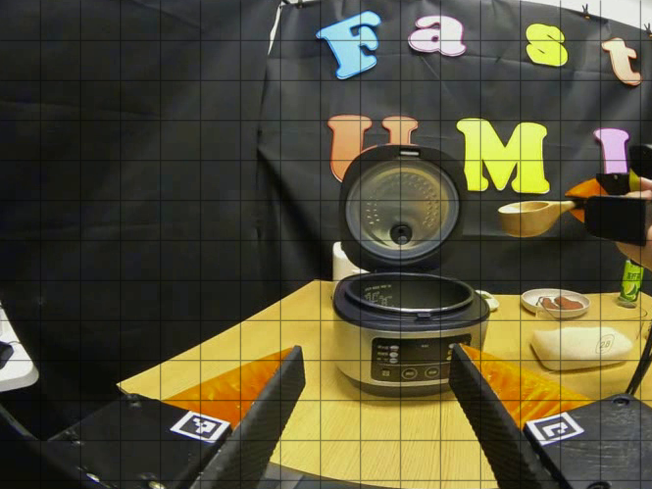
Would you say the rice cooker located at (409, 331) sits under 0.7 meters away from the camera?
Yes
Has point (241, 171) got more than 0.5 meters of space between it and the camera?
Yes
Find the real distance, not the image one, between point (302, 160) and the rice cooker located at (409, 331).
0.843 meters
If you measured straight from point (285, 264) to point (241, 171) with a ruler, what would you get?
0.396 meters
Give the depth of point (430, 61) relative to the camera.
0.883 meters
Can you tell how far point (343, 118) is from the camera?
0.995 meters
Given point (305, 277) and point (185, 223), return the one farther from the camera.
Point (305, 277)
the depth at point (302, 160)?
1.033 meters
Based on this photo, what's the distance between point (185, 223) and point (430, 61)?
1.025 meters
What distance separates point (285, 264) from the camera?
1.110 meters
